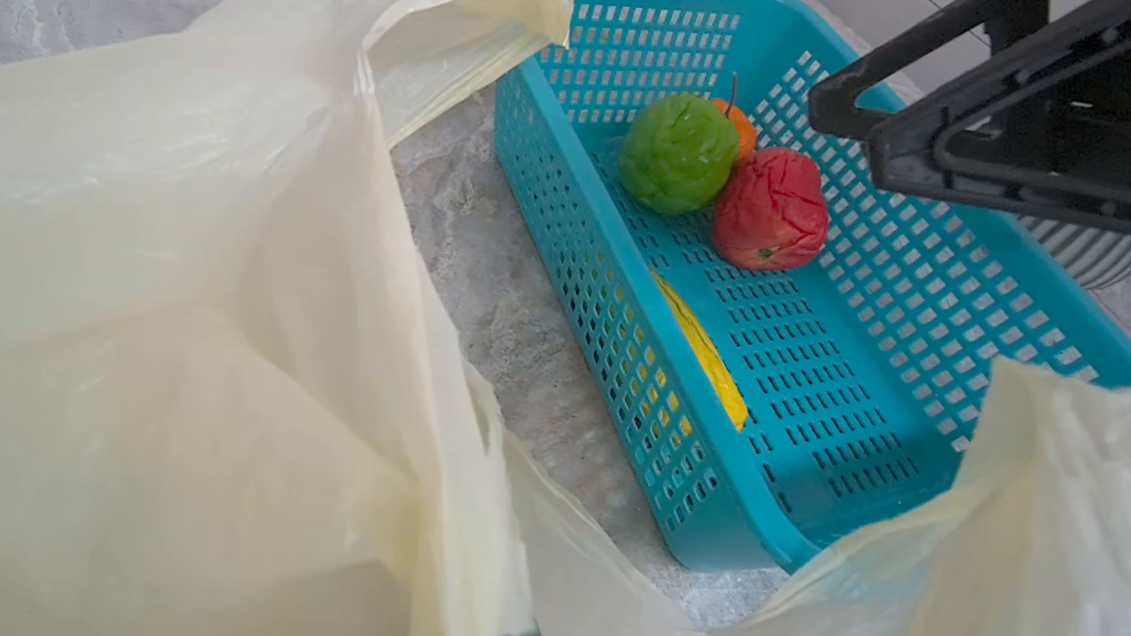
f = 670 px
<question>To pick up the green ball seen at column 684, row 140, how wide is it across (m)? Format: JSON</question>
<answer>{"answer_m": 0.078}</answer>
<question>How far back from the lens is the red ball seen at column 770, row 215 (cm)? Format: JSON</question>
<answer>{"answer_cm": 45.6}</answer>
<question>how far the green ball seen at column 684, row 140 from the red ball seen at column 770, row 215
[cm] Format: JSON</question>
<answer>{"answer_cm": 7.6}</answer>
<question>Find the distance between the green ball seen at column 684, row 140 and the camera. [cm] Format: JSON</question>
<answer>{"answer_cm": 47.7}</answer>
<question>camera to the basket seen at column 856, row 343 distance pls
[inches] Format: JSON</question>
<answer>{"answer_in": 18.6}</answer>
